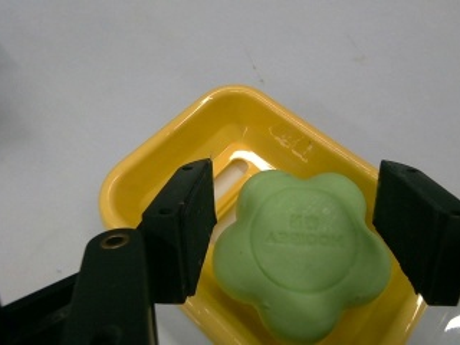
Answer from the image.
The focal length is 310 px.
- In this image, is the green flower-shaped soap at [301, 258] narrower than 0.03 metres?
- No
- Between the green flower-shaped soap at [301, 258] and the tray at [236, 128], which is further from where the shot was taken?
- the tray
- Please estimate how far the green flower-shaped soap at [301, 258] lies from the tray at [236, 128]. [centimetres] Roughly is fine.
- My estimate is 9 centimetres.
